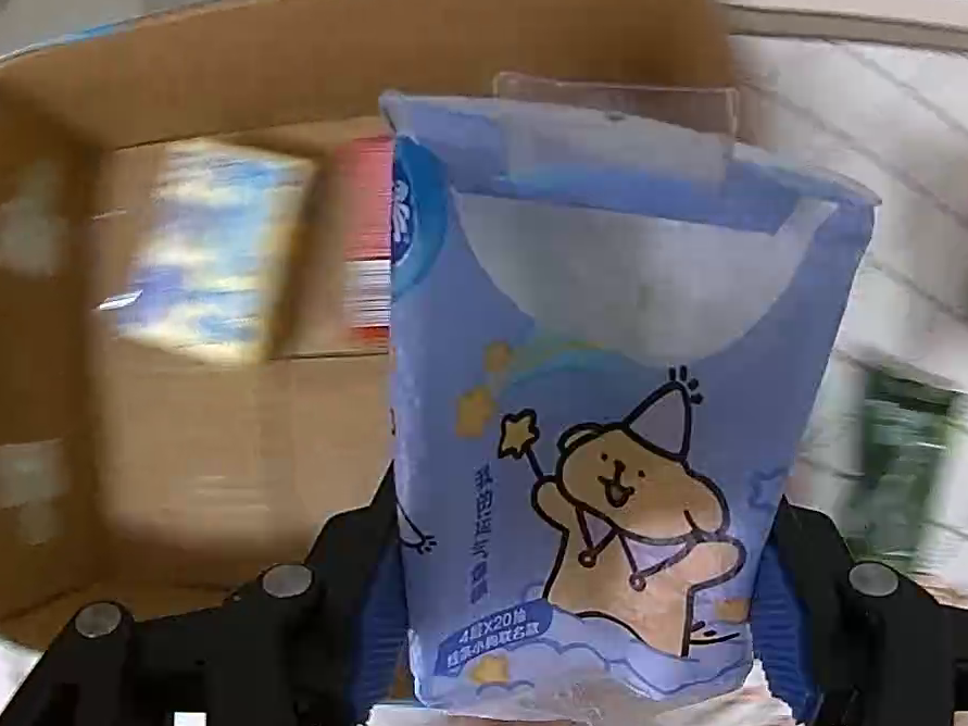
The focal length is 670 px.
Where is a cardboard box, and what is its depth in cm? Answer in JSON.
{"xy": [125, 471], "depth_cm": 27.9}
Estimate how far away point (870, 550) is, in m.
0.28
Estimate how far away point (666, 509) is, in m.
0.08
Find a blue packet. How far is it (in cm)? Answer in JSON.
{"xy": [620, 299], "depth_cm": 7.7}
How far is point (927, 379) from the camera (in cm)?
33.6
